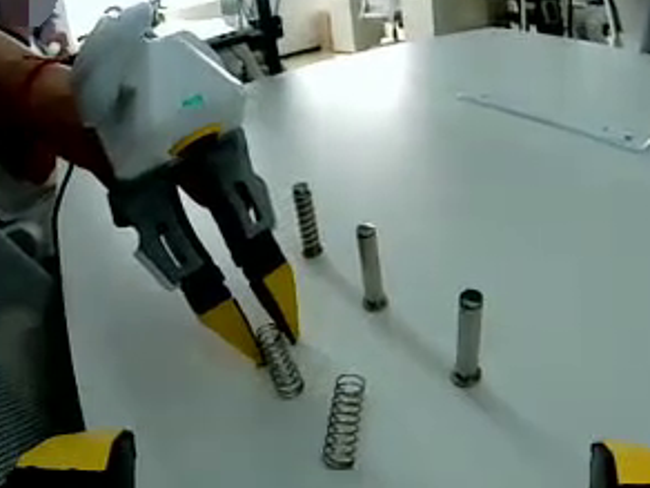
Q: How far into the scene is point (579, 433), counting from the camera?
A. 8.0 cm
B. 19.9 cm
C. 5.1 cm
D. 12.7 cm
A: B. 19.9 cm
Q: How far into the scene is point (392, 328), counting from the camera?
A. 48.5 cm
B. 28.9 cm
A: B. 28.9 cm
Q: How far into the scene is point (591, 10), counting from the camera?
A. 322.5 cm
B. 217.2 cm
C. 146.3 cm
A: A. 322.5 cm
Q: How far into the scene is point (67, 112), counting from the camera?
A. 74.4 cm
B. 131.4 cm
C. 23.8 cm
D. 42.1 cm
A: C. 23.8 cm
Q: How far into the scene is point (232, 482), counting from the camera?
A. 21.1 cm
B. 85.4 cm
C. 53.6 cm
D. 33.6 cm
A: A. 21.1 cm
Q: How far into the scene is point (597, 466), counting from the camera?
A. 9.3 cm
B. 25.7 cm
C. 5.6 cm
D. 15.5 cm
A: A. 9.3 cm
